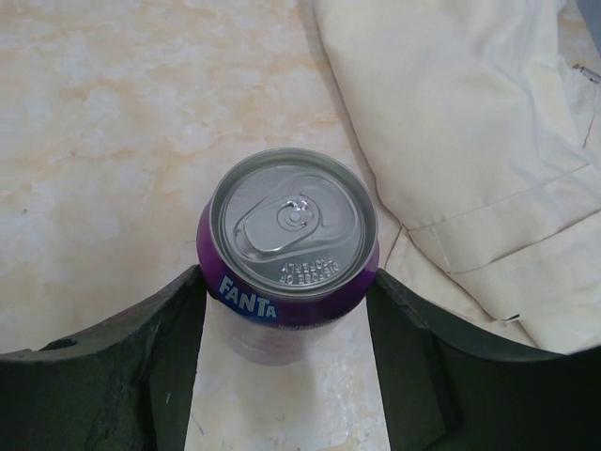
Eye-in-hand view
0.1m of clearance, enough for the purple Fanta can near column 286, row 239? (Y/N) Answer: Y
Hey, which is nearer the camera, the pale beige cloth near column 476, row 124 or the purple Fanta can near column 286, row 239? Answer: The purple Fanta can
